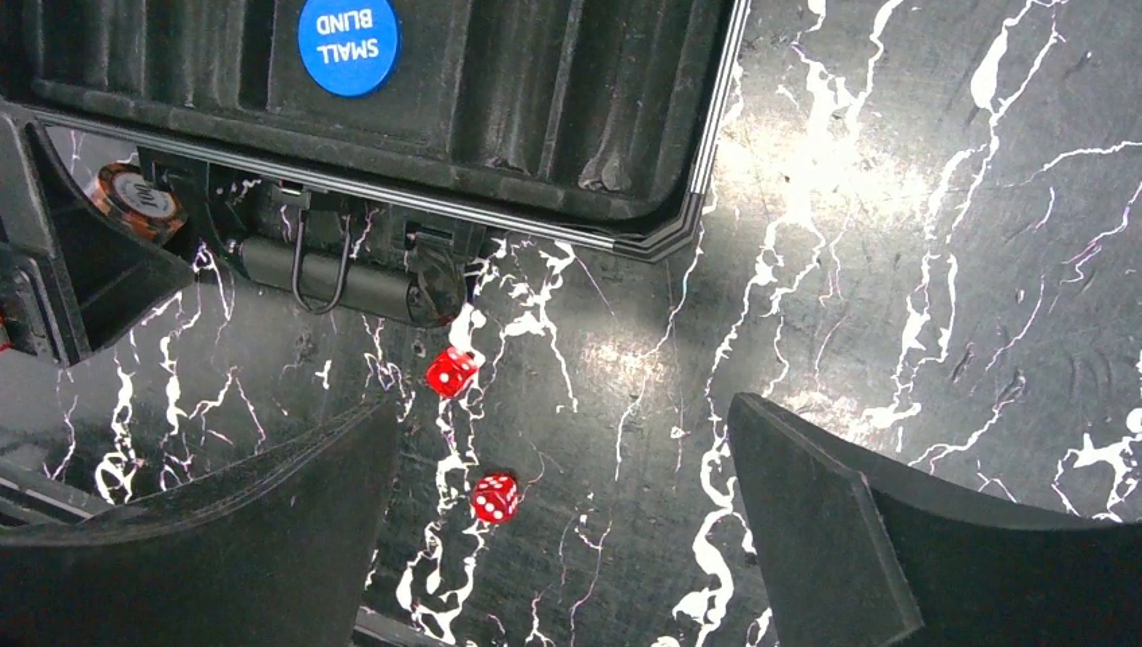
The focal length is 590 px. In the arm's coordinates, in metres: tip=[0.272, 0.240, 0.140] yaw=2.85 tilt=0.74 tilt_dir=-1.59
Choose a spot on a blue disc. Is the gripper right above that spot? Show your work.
Blue disc: pixel (346, 27)
Spot straight below the gripper: (616, 324)
Offset right in the picture: about -0.118 m
Offset up in the picture: about 0.132 m
Picture right, in the arm's axes = (cos(yaw), sin(yaw)) = (cos(2.85), sin(2.85)) = (-0.958, 0.287)
Picture up, in the arm's axes = (-sin(yaw), cos(yaw)) = (-0.287, -0.958)
Move = offset right * picture right + offset up * picture up = -0.118 * (-0.958, 0.287) + 0.132 * (-0.287, -0.958) = (0.075, -0.160) m
New position = tip + move = (0.272, 0.240) + (0.075, -0.160) = (0.347, 0.080) m
Distance to move = sqrt(0.075^2 + (-0.160)^2) = 0.177 m
Lined up (within 0.02 m)? 0.177 >= 0.02, so no
